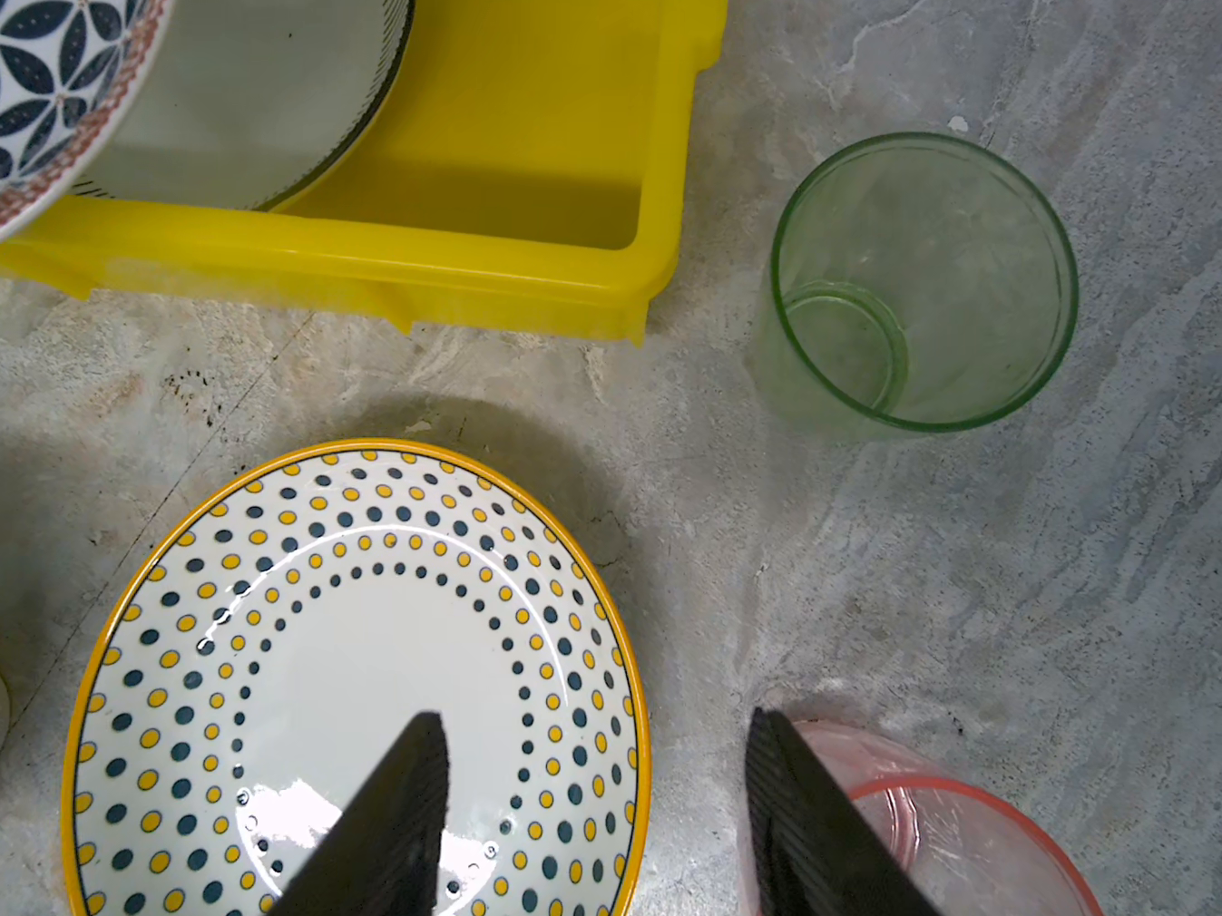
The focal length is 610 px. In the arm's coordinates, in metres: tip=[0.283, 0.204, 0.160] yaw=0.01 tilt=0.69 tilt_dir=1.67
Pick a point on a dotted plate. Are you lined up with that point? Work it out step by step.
Dotted plate: pixel (359, 644)
Where the gripper would land if it went straight down: (613, 637)
Gap right in the image ≈ -0.101 m
Gap up in the image ≈ -0.007 m
Image right, in the arm's axes = (cos(yaw), sin(yaw)) = (cos(0.01), sin(0.01)) = (1.000, 0.010)
Image up, in the arm's axes = (-sin(yaw), cos(yaw)) = (-0.010, 1.000)
Move = gap right * image right + gap up * image up = -0.101 * (1.000, 0.010) + (-0.007) * (-0.010, 1.000) = (-0.101, -0.008) m
New position = tip + move = (0.283, 0.204) + (-0.101, -0.008) = (0.182, 0.196) m
Length of the move = sqrt((-0.101)^2 + (-0.008)^2) = 0.101 m
Lined up (within 0.02 m)? 0.101 >= 0.02, so no
